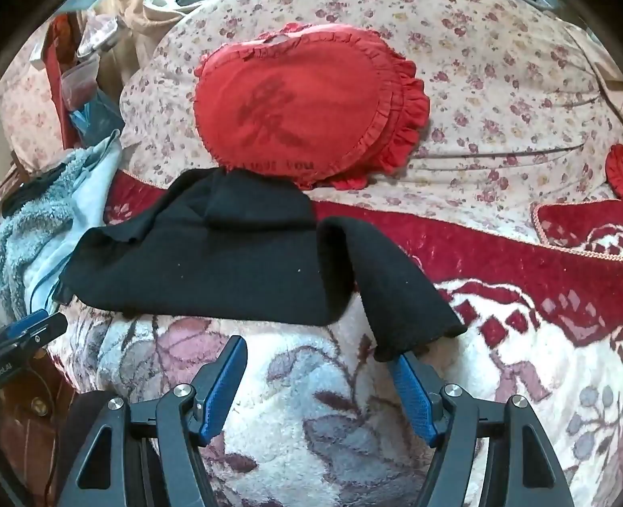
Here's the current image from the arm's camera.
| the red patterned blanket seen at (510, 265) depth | 0.204 m |
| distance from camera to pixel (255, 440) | 0.138 m |
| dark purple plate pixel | No dark purple plate in this image |
